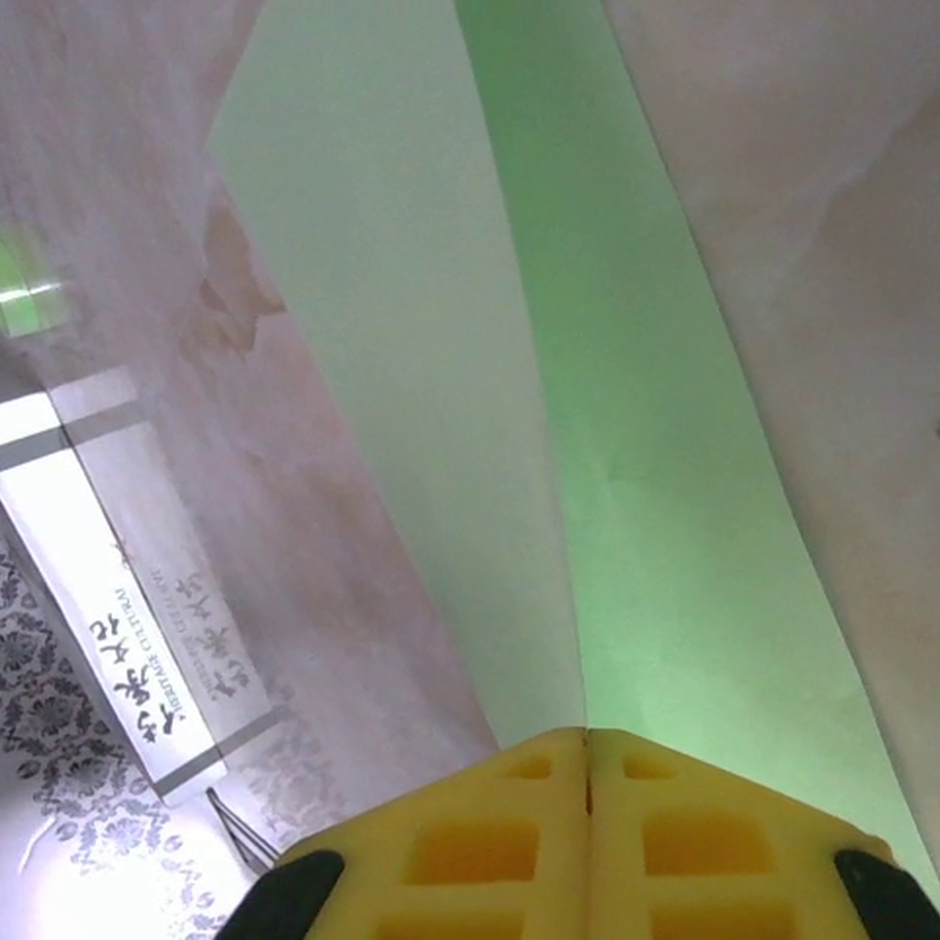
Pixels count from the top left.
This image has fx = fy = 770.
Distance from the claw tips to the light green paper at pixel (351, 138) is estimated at 9.6 cm.
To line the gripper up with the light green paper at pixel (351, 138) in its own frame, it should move 3.5 cm to the left and 6.8 cm up.
